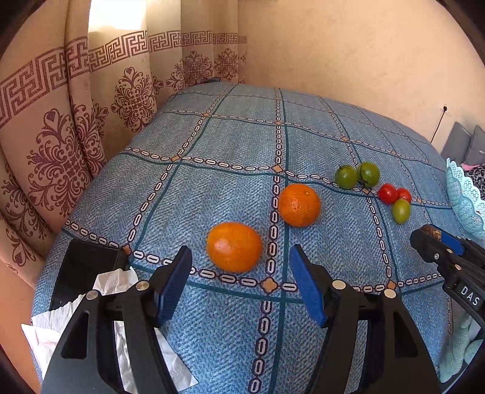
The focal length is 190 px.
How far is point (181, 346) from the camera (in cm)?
9.4
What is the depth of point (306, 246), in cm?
15.1
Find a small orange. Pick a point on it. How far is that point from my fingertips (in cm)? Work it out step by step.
Where the fingertips would meet: pixel (240, 248), depth ≈ 13.1 cm
Small orange: pixel (299, 203), depth ≈ 14.8 cm
Forward = object depth − fingertip depth = 14.8 − 13.1 = 1.7 cm
Right of the fingertips ≈ 4.8 cm
Down from the fingertips ≈ -3.2 cm
Straight-line distance = √(forward² + right² + down²) = √(1.7² + 4.8² + (-3.2)²) = 6.0 cm
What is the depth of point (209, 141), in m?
0.25
